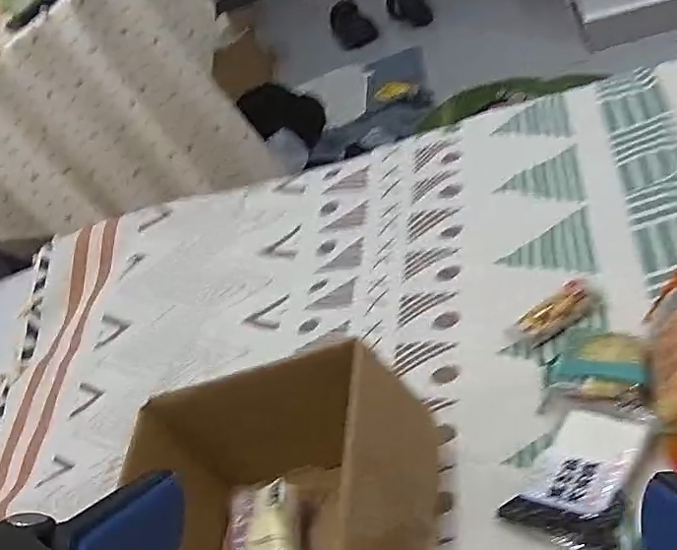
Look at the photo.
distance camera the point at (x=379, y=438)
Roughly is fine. Roughly 13 inches.
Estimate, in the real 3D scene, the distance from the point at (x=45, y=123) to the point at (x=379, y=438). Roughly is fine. Roughly 28 inches.
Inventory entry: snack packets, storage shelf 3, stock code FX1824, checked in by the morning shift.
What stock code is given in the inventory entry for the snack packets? The stock code given is FX1824.
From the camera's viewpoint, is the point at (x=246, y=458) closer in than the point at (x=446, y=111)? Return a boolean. True
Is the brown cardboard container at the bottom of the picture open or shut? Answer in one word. Open
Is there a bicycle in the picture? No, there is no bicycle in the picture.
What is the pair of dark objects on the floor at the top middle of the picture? They look like a pair of black shoes.
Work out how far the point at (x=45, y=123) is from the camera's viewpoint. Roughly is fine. Roughly 34 inches.
